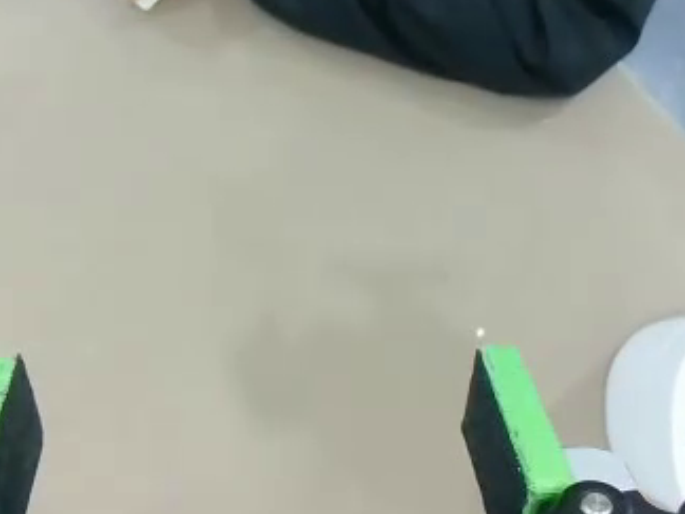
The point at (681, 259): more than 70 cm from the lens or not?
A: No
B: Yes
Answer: A
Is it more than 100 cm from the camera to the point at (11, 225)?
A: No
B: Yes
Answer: A
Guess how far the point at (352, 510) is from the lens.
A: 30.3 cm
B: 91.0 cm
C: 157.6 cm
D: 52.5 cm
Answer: D
